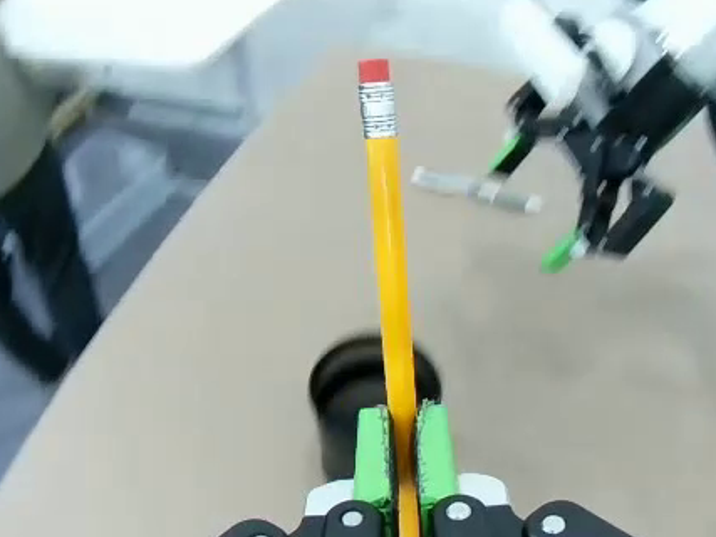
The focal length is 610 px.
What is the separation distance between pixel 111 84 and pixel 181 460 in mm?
2341

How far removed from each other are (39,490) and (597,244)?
18.09 inches

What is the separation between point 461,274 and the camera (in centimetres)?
55.6

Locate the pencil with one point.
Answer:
[384,242]

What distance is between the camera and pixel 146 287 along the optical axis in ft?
1.826

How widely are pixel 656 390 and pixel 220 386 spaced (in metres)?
0.364

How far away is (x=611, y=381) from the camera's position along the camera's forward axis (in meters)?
0.470

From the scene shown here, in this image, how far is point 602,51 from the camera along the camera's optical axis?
32.6cm

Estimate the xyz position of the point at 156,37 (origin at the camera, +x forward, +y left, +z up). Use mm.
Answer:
(916, 333, 380)

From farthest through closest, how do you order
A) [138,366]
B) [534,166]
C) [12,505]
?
[534,166], [138,366], [12,505]

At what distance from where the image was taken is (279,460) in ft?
1.433

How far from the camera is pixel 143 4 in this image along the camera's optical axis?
103.0 centimetres

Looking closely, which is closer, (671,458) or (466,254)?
(671,458)

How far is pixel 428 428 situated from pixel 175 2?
1094 mm

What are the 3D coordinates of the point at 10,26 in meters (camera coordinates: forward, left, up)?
(1.041, 0.717, 0.500)

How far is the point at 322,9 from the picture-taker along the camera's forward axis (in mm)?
1809

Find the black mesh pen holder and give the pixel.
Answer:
[334,386]

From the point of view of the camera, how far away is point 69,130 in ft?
7.437

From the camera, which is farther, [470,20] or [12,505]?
[470,20]
